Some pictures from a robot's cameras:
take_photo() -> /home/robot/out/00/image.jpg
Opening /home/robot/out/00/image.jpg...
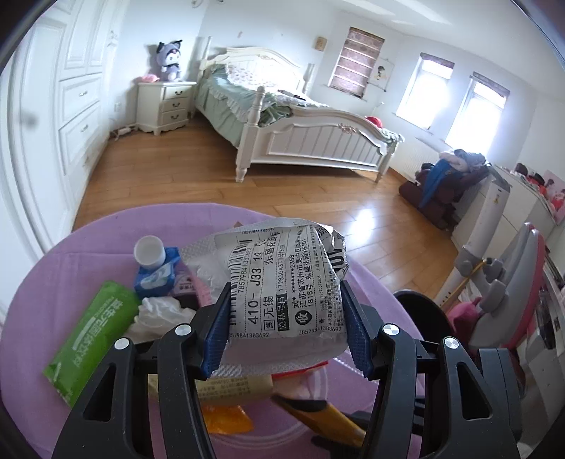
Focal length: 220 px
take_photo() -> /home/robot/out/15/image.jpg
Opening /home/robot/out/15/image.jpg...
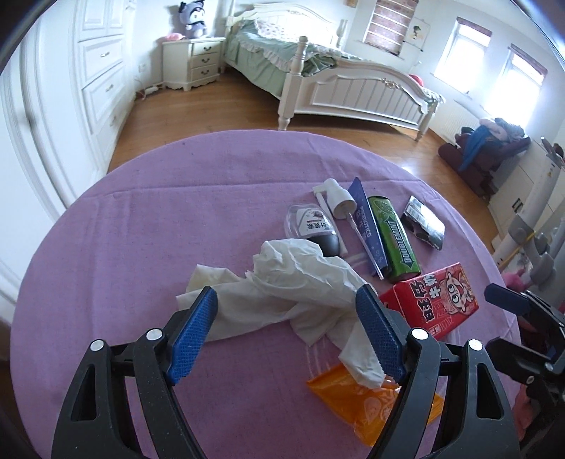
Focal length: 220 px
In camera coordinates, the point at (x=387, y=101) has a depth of 1.51 meters.
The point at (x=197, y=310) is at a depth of 0.09 meters.
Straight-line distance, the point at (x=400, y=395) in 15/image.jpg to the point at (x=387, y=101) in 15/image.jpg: 2.11 meters.
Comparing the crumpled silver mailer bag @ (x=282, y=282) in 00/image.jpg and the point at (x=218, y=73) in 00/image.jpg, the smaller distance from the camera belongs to the crumpled silver mailer bag @ (x=282, y=282) in 00/image.jpg.
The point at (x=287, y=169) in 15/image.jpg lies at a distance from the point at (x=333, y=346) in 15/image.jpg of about 0.16 meters.
